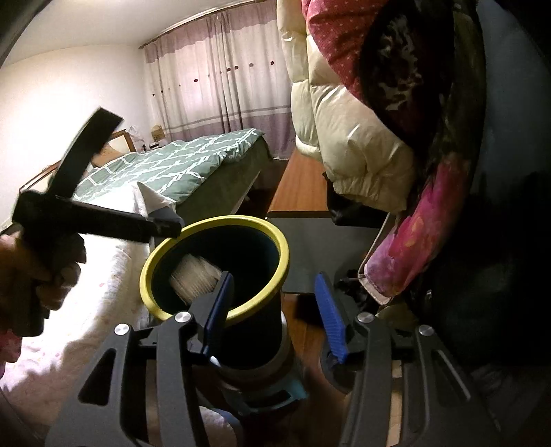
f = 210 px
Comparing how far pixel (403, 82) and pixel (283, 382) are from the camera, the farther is pixel (283, 382).
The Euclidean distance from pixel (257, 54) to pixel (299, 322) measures 308.6 cm.
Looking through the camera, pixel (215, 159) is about 122.6 cm away.
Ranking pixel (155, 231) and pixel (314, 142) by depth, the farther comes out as pixel (314, 142).
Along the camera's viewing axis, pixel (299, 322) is 87.1 cm out.
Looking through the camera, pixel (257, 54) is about 218.7 cm away.
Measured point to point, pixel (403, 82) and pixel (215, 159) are 124.2 cm apart.
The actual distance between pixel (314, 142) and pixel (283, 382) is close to 55.4 cm.
